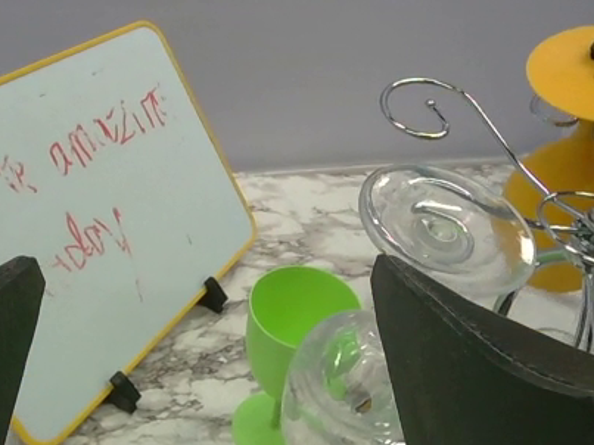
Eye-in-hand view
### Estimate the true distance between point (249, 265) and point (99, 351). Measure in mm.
Around 233 mm

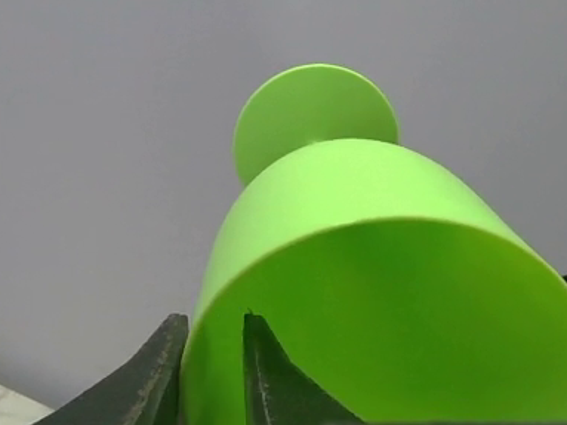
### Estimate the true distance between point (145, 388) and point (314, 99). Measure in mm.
Around 183 mm

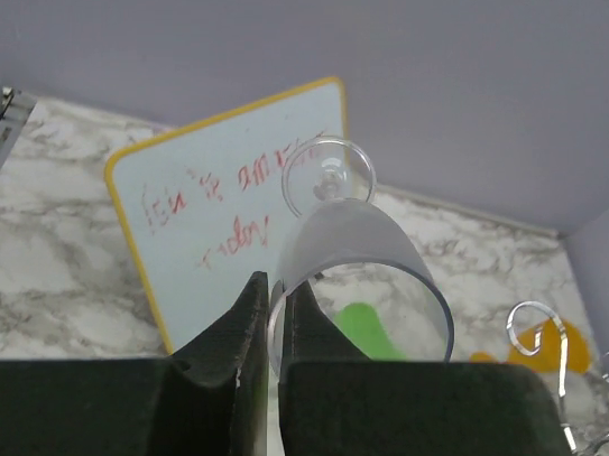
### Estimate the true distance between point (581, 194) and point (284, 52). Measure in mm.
Around 694 mm

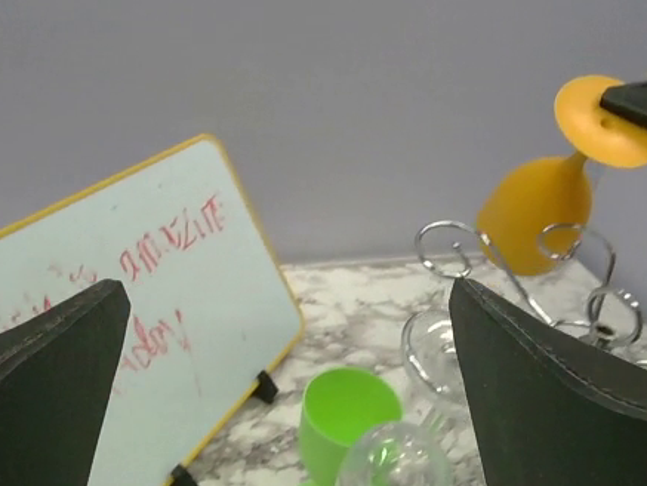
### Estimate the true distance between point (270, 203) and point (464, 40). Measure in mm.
Around 350 mm

